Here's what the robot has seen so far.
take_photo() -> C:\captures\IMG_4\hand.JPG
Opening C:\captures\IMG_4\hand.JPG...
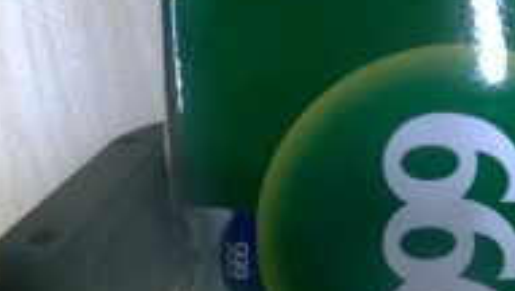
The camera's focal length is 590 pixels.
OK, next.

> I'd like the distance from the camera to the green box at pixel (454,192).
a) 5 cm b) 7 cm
b
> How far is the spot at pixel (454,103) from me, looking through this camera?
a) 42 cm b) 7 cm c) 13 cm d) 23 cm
b
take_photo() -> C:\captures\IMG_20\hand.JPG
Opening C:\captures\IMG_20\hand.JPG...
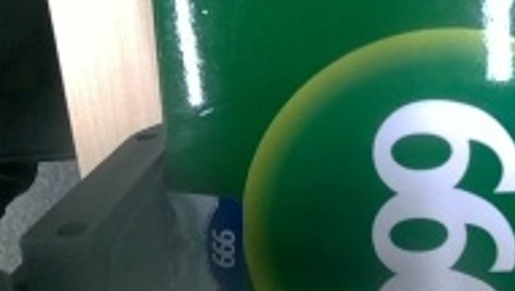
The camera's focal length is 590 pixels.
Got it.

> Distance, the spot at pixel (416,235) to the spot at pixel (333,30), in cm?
3 cm
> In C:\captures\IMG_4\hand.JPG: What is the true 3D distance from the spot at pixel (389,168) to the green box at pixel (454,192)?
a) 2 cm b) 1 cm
b
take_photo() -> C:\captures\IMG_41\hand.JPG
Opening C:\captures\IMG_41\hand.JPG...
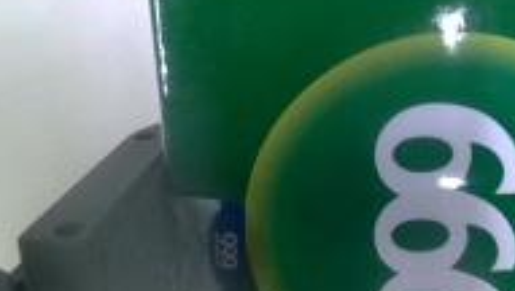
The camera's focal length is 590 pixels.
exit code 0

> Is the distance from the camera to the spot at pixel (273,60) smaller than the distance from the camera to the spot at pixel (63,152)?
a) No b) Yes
b
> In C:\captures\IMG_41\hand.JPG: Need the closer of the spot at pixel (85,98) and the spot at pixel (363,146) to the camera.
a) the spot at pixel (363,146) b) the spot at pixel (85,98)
a
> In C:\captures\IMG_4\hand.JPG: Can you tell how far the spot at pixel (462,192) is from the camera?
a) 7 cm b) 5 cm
a
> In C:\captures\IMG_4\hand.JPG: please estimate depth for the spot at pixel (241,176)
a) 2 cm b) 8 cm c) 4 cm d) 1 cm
b
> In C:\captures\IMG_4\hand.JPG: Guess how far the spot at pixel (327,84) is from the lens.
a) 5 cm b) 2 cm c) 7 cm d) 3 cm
c
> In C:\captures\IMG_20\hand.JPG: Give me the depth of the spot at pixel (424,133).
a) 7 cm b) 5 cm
a
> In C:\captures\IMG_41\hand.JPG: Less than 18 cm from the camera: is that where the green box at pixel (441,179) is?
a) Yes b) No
a
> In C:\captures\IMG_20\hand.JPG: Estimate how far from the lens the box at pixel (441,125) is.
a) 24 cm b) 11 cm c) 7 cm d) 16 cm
c
